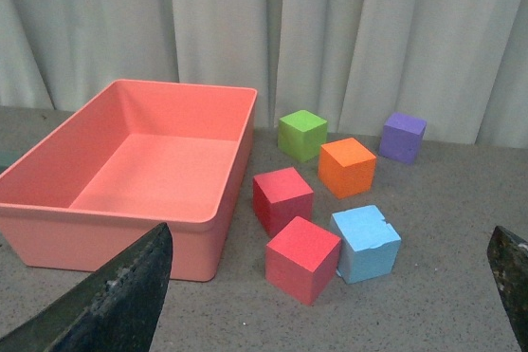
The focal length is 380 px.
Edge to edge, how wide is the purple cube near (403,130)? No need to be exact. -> Approximately 6 cm
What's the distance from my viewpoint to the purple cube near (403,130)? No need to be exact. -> Approximately 63 cm
